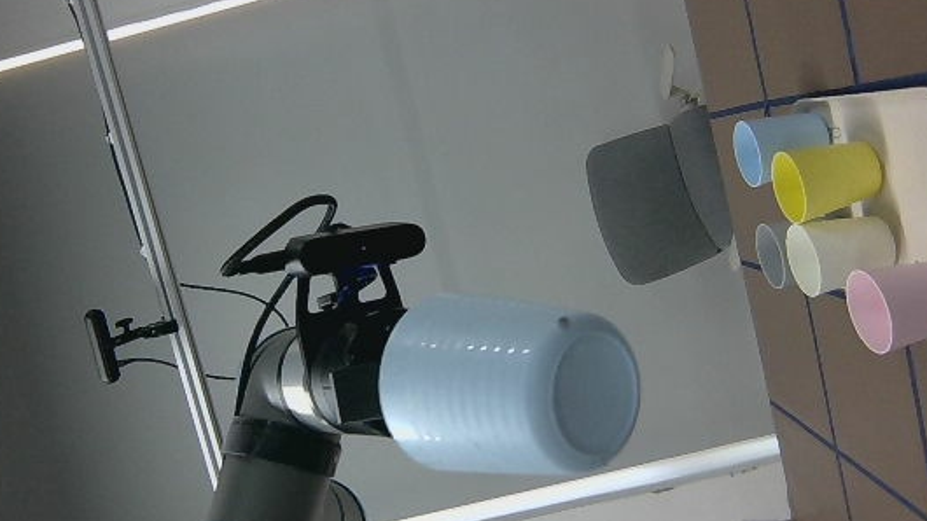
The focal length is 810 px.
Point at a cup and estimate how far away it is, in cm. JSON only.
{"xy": [905, 305], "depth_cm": 68.8}
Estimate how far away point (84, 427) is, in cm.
260.7
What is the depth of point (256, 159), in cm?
255.4
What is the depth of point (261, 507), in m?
0.54
